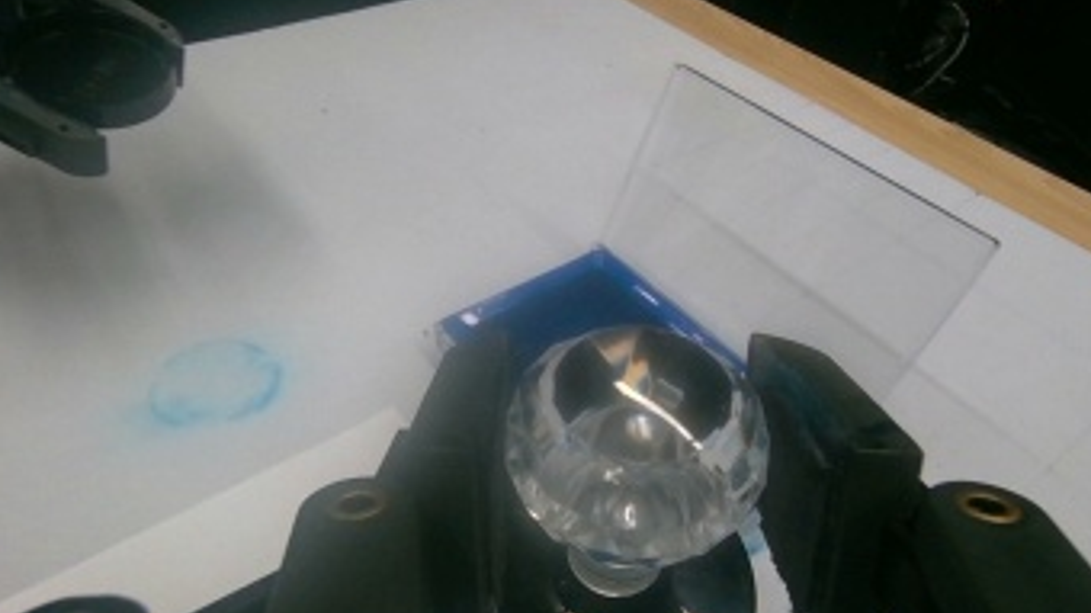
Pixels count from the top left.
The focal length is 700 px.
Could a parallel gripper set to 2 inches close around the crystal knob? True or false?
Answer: true
